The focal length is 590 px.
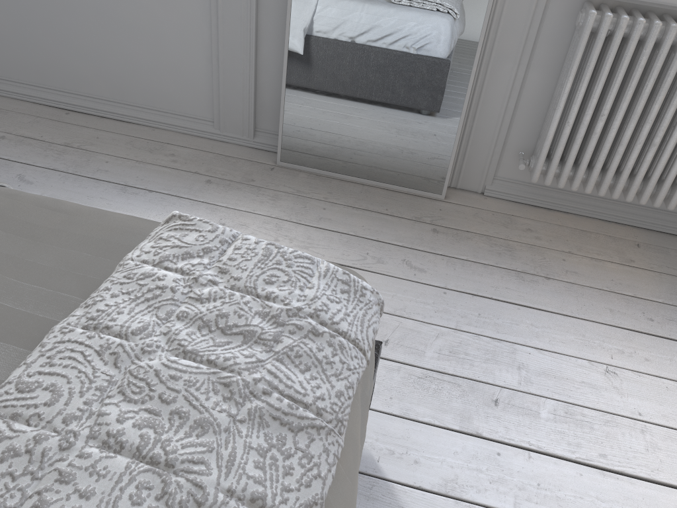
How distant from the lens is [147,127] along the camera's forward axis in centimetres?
246

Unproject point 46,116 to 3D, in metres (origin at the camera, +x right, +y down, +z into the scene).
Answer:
(-1.21, -0.56, 2.44)

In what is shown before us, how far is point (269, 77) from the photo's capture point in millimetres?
2254

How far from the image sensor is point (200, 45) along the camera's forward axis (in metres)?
2.25

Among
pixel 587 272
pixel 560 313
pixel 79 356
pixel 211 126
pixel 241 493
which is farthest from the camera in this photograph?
pixel 211 126

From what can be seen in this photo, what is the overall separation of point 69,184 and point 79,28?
2.31ft

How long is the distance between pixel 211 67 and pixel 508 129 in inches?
45.7

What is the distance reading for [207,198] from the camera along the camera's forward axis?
2.07 meters

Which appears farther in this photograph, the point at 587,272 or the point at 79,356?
the point at 587,272

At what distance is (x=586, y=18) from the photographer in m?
1.78

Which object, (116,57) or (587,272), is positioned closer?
(587,272)

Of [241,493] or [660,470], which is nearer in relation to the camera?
[241,493]

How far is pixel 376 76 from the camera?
2.05m

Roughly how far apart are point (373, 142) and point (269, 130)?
47cm

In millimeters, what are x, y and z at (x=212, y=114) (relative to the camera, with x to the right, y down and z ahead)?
(-516, -565, 2402)

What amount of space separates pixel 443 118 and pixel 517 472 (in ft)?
4.04

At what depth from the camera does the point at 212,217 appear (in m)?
1.98

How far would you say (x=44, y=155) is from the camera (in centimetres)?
219

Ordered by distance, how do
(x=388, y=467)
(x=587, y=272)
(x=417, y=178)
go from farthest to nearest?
(x=417, y=178), (x=587, y=272), (x=388, y=467)

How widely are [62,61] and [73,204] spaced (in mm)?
1668

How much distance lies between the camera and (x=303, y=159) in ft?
7.48

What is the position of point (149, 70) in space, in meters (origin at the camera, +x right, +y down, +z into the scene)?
(-0.76, -0.73, 2.35)

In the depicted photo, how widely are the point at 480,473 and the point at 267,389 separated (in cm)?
81
